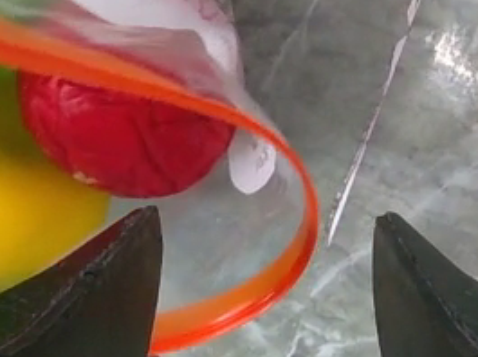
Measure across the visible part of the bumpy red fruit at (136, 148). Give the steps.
Physical size ≈ 5.2 cm
Opposite edges: (23, 121), (211, 166)
Size in the image = sqrt((211 - 23)^2 + (166 - 121)^2) = 193 px
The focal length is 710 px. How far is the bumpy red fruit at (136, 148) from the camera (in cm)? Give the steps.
Depth = focal length * physical size / size in the image = 710 * 5.2 / 193 = 19.1 cm
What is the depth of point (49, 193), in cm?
21.8
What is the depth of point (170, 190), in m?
0.20
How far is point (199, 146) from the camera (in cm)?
19.7
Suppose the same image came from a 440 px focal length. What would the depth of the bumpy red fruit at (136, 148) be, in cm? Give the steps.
Depth = focal length * physical size / size in the image = 440 * 5.2 / 193 = 11.9 cm
